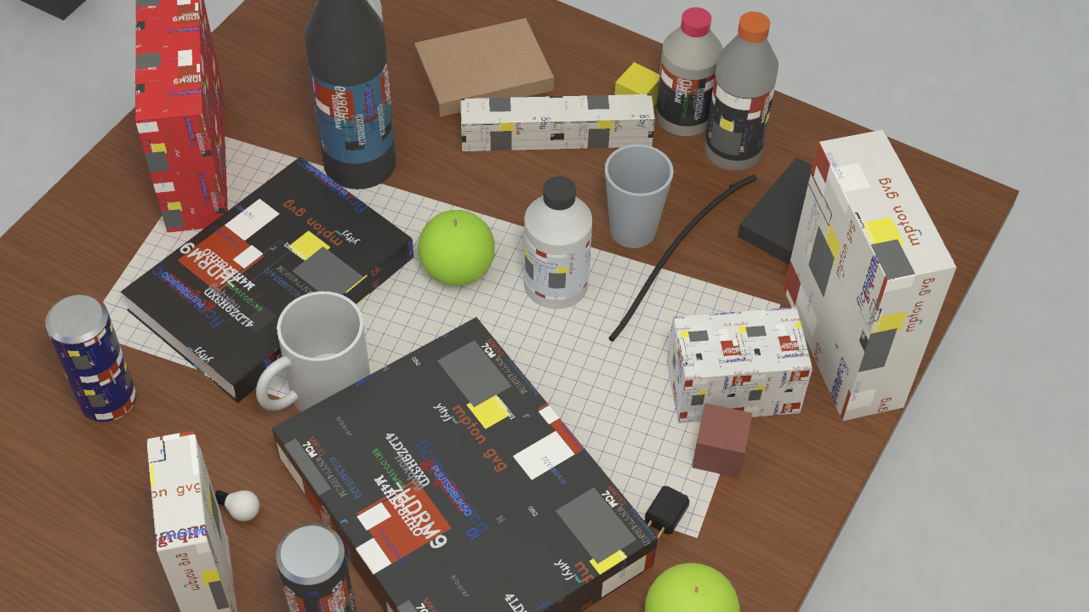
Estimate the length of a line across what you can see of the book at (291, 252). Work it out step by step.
Real size ≈ 23.7 cm
Opposite edges: (175, 350), (358, 198)
Size in the image = √((358 - 175)² + (350 - 198)²) = 238 px
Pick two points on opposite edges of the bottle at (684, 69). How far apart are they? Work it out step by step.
Real size ≈ 5.6 cm
Opposite edges: (660, 65), (714, 76)
Size in the image = √((714 - 660)² + (76 - 65)²) = 55 px
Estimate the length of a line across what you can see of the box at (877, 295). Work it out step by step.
Real size ≈ 22.3 cm
Opposite edges: (815, 155), (914, 378)
Size in the image = √((914 - 815)² + (378 - 155)²) = 244 px
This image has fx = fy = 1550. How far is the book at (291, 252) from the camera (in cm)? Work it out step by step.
Distance from the camera = focal length · real size / size in the image = 1550 · 23.7 / 238 = 154.3 cm
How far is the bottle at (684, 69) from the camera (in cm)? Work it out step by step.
Distance from the camera = focal length · real size / size in the image = 1550 · 5.6 / 55 = 157.8 cm
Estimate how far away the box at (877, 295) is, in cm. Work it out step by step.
Distance from the camera = focal length · real size / size in the image = 1550 · 22.3 / 244 = 141.7 cm
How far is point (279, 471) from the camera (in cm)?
139.8
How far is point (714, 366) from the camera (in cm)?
138.1
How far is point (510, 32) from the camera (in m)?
1.708
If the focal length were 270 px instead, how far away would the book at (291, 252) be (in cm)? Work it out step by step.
Distance from the camera = focal length · real size / size in the image = 270 · 23.7 / 238 = 26.9 cm
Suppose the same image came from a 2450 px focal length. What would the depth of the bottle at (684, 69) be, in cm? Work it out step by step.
Distance from the camera = focal length · real size / size in the image = 2450 · 5.6 / 55 = 249.5 cm
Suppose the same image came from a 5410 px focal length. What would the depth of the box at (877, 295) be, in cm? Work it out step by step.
Distance from the camera = focal length · real size / size in the image = 5410 · 22.3 / 244 = 494.4 cm
